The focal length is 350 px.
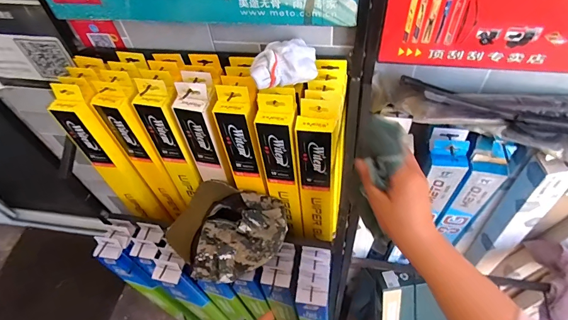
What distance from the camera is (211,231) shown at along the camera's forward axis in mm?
648

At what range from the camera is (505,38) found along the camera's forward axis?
1.575 feet

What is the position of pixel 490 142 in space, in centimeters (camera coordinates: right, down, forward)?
(32.4, -2.7, 55.2)

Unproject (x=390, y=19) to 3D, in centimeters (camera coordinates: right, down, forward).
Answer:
(14.8, -19.5, 49.1)

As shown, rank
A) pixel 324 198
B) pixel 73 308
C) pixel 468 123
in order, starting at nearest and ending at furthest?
pixel 468 123, pixel 324 198, pixel 73 308

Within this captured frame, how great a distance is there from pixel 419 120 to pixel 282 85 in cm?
21.1

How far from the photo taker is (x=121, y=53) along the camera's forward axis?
62.3 centimetres

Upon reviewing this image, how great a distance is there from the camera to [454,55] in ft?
1.681

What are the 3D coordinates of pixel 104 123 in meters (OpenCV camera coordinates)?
(-0.313, -0.064, 0.616)

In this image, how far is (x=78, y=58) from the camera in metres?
0.618

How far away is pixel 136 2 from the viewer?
21.21 inches

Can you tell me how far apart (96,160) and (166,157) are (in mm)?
130

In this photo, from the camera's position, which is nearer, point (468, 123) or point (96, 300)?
point (468, 123)

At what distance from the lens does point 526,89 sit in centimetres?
54.4

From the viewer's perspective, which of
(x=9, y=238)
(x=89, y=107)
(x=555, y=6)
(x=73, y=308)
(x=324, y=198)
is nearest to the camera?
(x=555, y=6)

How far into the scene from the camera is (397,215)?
405 millimetres

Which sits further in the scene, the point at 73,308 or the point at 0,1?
the point at 73,308

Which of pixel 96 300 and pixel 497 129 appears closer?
pixel 497 129

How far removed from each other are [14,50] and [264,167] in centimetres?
55.0

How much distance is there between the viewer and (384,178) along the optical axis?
0.412 meters

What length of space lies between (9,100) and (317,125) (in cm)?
75.7

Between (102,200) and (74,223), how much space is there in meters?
0.883

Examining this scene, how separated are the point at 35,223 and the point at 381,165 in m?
1.805
